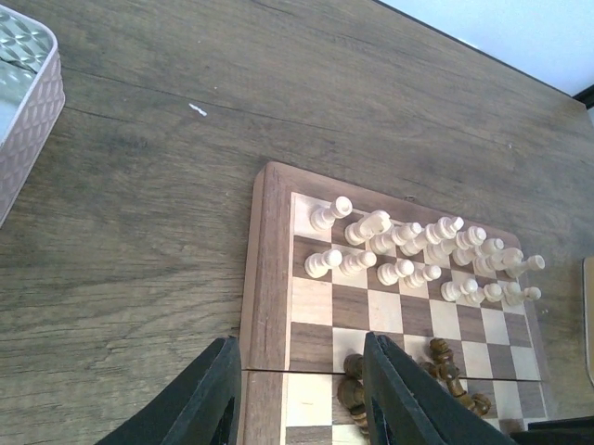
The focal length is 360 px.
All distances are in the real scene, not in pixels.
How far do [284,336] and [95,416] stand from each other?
108mm

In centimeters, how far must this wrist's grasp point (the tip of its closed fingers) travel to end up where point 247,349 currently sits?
13.2

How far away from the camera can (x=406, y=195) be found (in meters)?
0.360

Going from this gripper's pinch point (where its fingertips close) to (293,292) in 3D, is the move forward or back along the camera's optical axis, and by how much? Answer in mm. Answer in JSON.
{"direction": "forward", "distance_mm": 141}

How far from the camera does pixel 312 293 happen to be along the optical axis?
243 mm

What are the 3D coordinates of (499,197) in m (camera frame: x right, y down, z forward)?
(0.242, -0.035, 0.439)

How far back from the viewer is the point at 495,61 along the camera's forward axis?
570mm

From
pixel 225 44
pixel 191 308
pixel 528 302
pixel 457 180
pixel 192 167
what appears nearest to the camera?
pixel 191 308

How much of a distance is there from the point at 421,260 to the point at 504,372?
11.7 cm

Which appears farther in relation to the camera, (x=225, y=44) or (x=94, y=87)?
(x=225, y=44)

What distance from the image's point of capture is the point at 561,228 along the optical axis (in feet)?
1.587

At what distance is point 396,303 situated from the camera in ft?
0.898

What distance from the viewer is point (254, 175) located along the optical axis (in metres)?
0.285

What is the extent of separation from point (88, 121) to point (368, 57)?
30.5 centimetres

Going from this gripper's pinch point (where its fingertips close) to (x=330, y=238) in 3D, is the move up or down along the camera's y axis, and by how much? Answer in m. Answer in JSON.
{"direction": "up", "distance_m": 0.025}

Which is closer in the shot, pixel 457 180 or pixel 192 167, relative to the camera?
pixel 192 167

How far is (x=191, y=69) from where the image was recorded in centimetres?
29.1

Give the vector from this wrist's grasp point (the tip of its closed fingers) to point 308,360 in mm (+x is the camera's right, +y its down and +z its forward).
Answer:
(4, 49, 130)

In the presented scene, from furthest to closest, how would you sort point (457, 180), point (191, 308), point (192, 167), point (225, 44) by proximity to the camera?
point (457, 180) > point (225, 44) > point (192, 167) > point (191, 308)

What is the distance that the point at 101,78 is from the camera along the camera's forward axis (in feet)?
0.829

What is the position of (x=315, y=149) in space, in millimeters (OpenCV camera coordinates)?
(13, -68, 324)

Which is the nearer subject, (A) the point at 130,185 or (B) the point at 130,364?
(B) the point at 130,364

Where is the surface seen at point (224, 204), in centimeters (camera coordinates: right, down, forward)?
(-5.5, -1.5, 26.3)

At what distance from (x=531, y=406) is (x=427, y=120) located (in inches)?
12.01

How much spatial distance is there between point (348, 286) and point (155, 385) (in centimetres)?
13.6

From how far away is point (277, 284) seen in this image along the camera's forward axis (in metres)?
0.233
